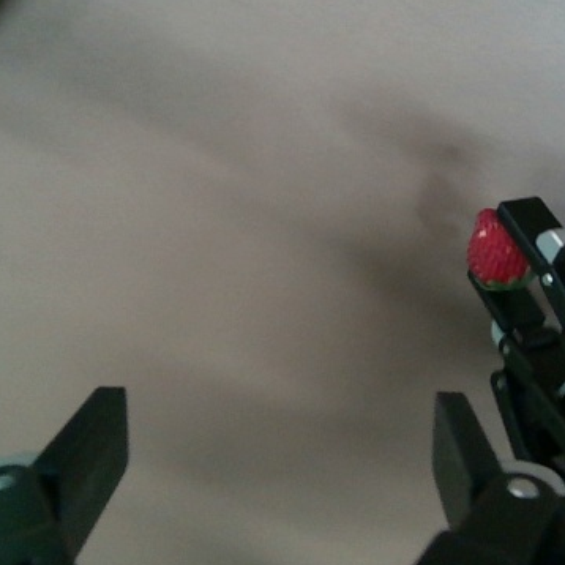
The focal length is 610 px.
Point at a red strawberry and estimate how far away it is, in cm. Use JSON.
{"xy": [497, 262], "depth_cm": 25.1}
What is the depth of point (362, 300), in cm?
34.1
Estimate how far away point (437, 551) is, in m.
0.085
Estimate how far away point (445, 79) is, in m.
0.289
